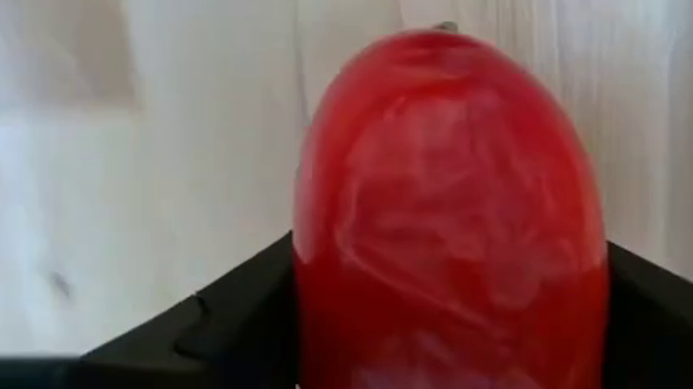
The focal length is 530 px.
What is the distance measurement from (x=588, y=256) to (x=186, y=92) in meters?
0.103

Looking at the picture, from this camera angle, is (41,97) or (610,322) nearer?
(610,322)

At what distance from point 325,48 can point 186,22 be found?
0.035m

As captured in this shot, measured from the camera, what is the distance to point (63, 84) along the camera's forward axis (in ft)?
0.463

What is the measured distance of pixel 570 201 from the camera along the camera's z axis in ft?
0.249

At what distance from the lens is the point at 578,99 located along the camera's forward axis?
0.396 ft

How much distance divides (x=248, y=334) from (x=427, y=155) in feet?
0.111

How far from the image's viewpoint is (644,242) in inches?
5.02

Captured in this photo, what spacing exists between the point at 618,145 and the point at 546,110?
5.5 cm

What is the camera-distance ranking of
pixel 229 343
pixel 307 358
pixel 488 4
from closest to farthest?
1. pixel 229 343
2. pixel 307 358
3. pixel 488 4

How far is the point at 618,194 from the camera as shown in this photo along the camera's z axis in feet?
0.412

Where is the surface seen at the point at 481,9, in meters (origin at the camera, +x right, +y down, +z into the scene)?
(0.031, -0.043, 0.119)

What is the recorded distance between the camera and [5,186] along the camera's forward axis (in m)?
0.152

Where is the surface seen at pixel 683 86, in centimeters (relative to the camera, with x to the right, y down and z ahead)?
(7.8, -2.5, 11.6)

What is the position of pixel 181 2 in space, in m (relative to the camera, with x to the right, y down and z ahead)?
(-0.040, -0.047, 0.130)

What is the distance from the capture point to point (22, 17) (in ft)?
0.453

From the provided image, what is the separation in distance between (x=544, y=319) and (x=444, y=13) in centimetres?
7.6

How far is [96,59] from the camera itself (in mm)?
138

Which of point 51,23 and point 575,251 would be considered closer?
point 575,251

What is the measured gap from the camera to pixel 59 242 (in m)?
0.154

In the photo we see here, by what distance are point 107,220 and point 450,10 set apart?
105 millimetres

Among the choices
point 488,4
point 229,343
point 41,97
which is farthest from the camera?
point 41,97

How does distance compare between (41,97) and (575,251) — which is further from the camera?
(41,97)
